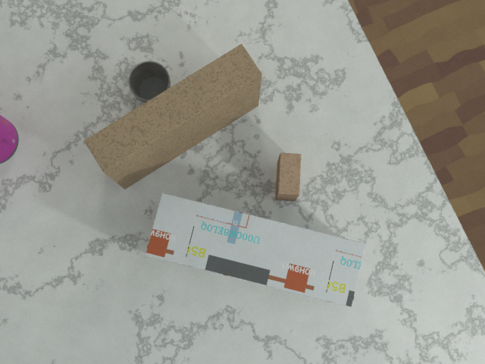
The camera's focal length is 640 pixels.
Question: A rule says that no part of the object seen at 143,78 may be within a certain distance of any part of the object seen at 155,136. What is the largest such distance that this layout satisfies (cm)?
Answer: 2.6

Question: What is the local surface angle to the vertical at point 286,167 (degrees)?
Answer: 90

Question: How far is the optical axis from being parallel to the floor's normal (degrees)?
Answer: 9

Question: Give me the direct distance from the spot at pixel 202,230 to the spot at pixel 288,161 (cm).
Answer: 13.8

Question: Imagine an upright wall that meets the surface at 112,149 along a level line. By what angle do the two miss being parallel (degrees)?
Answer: 90

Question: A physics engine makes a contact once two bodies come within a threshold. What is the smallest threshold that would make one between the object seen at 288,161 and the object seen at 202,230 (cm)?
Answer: 3.6

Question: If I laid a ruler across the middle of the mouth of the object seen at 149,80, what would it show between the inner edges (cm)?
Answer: 5.0

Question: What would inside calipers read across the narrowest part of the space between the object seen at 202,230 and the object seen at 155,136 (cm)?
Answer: 4.6

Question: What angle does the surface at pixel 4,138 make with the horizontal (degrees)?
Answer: 90

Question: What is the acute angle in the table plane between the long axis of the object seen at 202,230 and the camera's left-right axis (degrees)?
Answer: 14

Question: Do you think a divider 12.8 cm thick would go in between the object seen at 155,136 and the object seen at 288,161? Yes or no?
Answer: no

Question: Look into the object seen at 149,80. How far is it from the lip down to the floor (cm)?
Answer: 3.8

